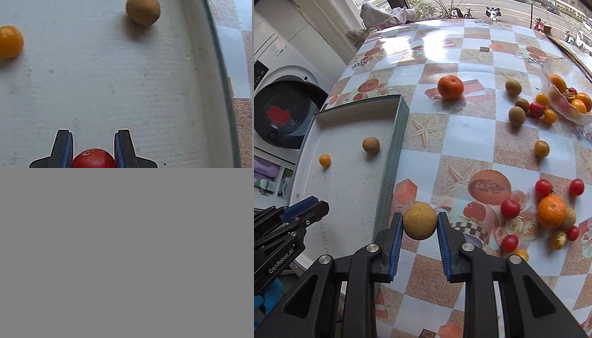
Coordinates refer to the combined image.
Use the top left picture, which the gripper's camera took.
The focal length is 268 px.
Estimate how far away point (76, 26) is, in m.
0.194
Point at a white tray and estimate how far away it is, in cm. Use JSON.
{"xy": [212, 42], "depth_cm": 17.2}
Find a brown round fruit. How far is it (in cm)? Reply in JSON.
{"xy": [142, 9], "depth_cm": 18.3}
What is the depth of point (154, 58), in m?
0.192
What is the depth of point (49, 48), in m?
0.185
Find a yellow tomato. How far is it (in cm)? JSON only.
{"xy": [7, 42], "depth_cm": 16.7}
